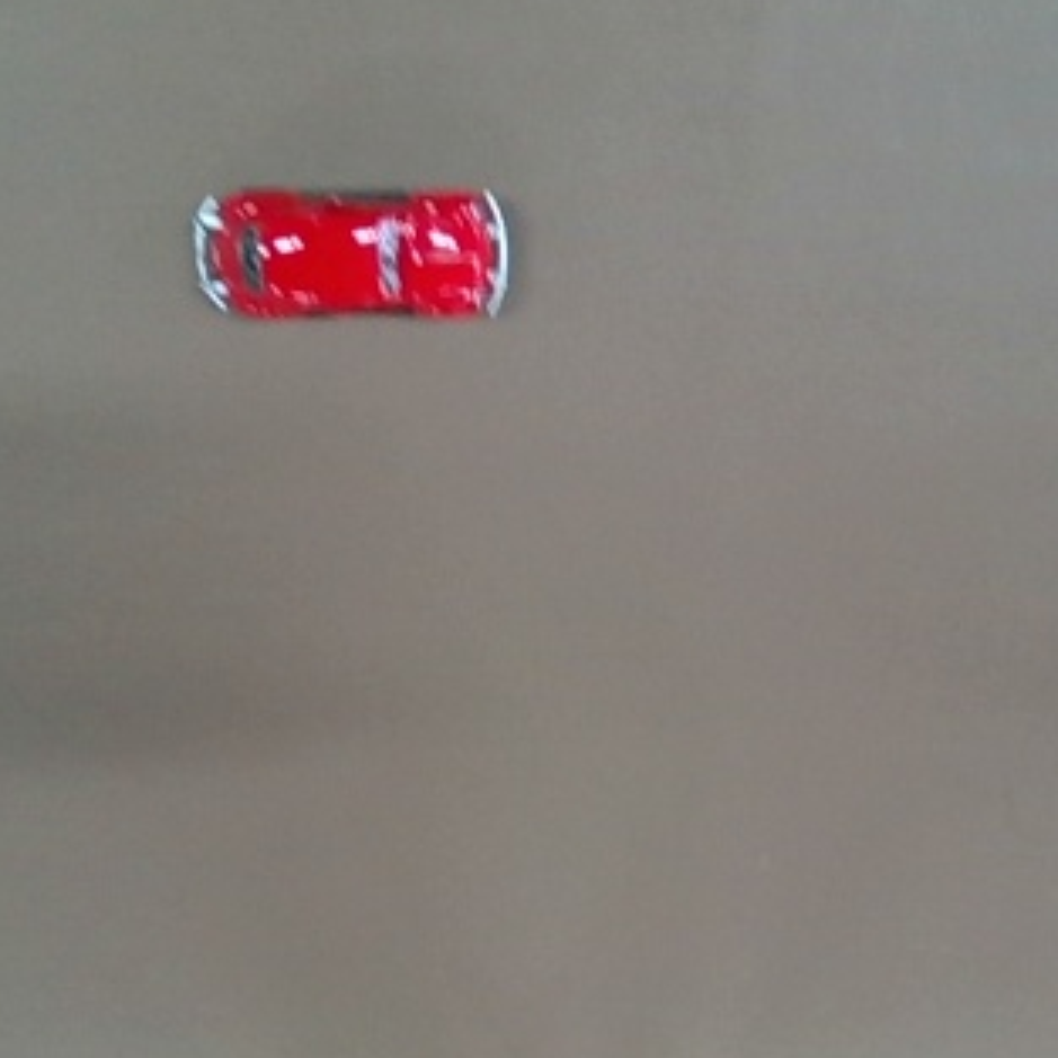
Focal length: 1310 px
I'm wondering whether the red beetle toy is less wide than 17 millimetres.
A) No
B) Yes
A
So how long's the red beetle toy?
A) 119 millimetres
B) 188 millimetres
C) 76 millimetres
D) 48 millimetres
A
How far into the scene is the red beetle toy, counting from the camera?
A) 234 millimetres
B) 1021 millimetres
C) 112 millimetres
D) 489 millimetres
D
